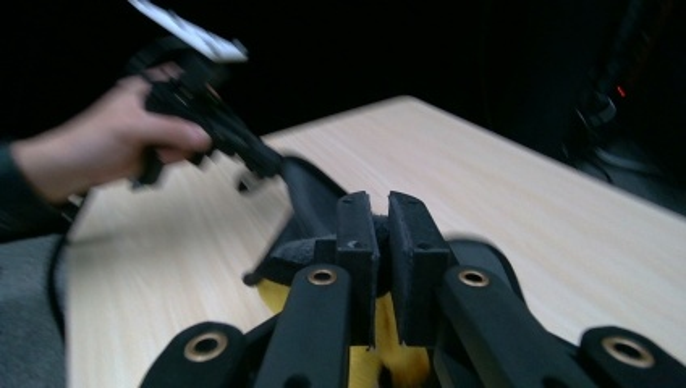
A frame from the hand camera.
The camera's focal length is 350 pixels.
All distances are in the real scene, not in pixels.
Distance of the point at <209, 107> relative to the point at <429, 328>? It comes to 0.316 m.
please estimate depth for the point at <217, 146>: Around 0.314 m.
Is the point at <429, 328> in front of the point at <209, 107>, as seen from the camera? yes
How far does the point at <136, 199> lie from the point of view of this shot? The depth is 0.462 m.
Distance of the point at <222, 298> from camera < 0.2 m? no
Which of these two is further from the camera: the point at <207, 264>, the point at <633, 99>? Farther: the point at <633, 99>
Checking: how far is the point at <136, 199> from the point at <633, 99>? ~2.216 m
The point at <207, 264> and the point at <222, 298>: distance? Somewhere around 0.051 m.
